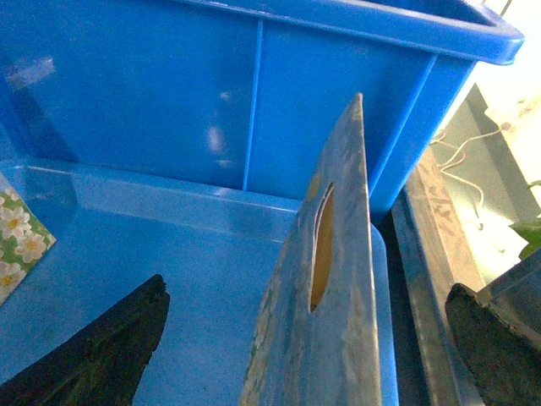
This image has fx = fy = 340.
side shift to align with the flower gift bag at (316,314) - right 0.2 cm
